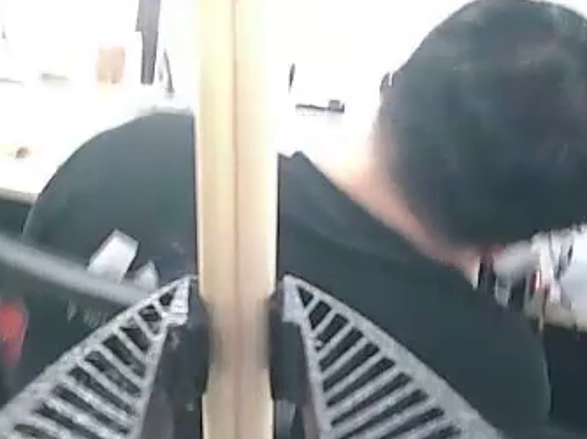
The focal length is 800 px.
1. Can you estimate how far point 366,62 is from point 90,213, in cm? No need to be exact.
roughly 104 cm
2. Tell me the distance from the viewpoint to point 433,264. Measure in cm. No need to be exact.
60 cm or so.
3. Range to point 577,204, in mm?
Approximately 572 mm.
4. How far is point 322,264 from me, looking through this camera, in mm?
Depth: 601 mm.
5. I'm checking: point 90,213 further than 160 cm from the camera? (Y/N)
N
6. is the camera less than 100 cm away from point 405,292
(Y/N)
Y
